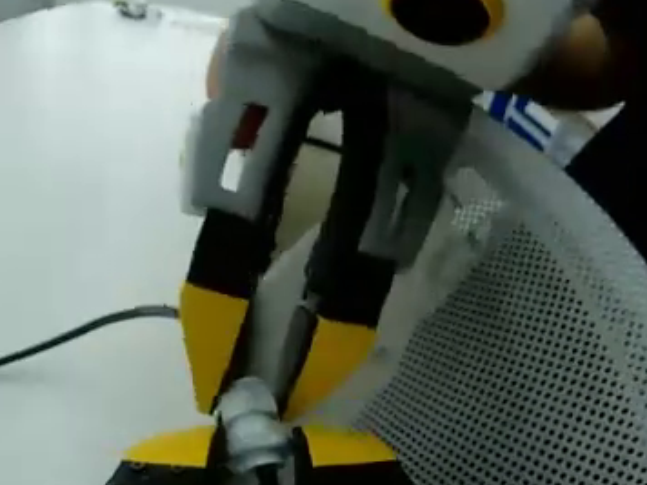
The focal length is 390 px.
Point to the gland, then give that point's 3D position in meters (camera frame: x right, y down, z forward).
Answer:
[246,425], at (-0.023, 0.059, 0.111)

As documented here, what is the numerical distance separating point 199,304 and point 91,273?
24.2cm

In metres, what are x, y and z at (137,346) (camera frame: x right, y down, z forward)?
(-0.137, 0.078, 0.254)

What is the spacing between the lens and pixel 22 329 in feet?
0.72

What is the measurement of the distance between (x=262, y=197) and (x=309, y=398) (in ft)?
0.23

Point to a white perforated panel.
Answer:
(542,415)

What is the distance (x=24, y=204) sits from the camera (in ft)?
1.02

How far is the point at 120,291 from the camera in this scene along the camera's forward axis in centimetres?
28.5

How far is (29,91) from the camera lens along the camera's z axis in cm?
49.8

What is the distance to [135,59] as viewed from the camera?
0.75 meters

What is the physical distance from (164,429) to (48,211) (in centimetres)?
25.8

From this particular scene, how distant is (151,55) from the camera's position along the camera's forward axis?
2.610ft

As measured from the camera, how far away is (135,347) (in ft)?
0.83

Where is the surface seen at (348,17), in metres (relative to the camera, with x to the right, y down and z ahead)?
(0.008, -0.055, 0.083)

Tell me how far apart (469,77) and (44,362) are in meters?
0.29

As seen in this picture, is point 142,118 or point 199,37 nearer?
point 142,118

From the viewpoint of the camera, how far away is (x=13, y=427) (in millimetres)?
166

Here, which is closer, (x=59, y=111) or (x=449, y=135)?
(x=449, y=135)

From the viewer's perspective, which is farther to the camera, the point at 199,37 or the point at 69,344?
the point at 199,37
